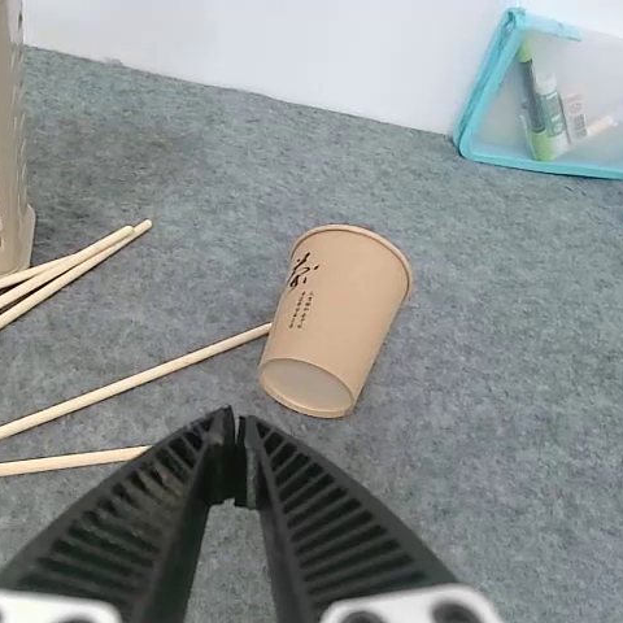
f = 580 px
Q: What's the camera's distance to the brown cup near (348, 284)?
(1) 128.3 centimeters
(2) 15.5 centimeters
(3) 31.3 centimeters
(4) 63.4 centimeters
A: (3) 31.3 centimeters
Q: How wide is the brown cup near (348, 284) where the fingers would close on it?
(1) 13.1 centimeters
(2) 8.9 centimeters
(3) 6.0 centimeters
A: (3) 6.0 centimeters
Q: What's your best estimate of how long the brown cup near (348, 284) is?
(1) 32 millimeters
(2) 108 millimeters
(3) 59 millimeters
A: (2) 108 millimeters
